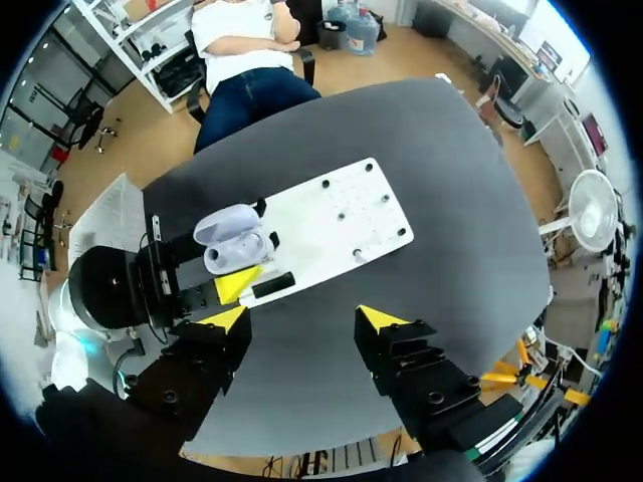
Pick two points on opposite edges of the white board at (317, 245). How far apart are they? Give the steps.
Real size ≈ 15.6 cm
Edges: (293, 188), (331, 278)
Size in pixels = sqrt((331 - 293)^2 + (278 - 188)^2) = 98 px
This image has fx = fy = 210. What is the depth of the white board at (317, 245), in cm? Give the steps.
Depth = focal length * real size / size in pixels = 210 * 15.6 / 98 = 33.4 cm
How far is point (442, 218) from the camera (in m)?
0.321
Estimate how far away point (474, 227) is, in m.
0.312
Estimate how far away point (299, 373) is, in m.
0.294
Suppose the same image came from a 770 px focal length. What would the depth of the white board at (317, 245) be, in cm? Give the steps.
Depth = focal length * real size / size in pixels = 770 * 15.6 / 98 = 122.6 cm
